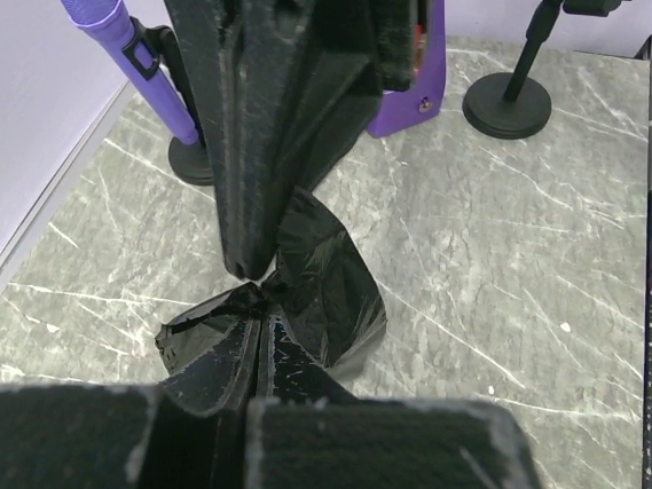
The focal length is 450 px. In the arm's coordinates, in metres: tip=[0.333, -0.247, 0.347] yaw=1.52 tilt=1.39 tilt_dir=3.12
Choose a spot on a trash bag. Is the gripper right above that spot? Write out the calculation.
Trash bag: pixel (320, 292)
Going straight down, the gripper lands at: (324, 443)
Offset right in the picture ≈ 0.016 m
Offset up in the picture ≈ 0.015 m
Picture right, in the arm's axes = (cos(yaw), sin(yaw)) = (cos(1.52), sin(1.52)) = (0.051, 0.999)
Picture up, in the arm's axes = (-sin(yaw), cos(yaw)) = (-0.999, 0.051)
Move = offset right * picture right + offset up * picture up = 0.016 * (0.051, 0.999) + 0.015 * (-0.999, 0.051) = (-0.014, 0.017) m
New position = tip + move = (0.333, -0.247) + (-0.014, 0.017) = (0.319, -0.230) m
Length of the move = sqrt((-0.014)^2 + 0.017^2) = 0.022 m
Lined up (within 0.02 m)? 0.022 >= 0.02, so no
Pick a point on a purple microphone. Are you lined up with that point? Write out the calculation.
Purple microphone: pixel (95, 6)
Going straight down, the gripper lands at: (324, 443)
Offset right in the picture ≈ -0.163 m
Offset up in the picture ≈ 0.301 m
Picture right, in the arm's axes = (cos(yaw), sin(yaw)) = (cos(1.52), sin(1.52)) = (0.051, 0.999)
Picture up, in the arm's axes = (-sin(yaw), cos(yaw)) = (-0.999, 0.051)
Move = offset right * picture right + offset up * picture up = -0.163 * (0.051, 0.999) + 0.301 * (-0.999, 0.051) = (-0.309, -0.147) m
New position = tip + move = (0.333, -0.247) + (-0.309, -0.147) = (0.024, -0.394) m
Length of the move = sqrt((-0.309)^2 + (-0.147)^2) = 0.342 m
Lined up (within 0.02 m)? 0.342 >= 0.02, so no
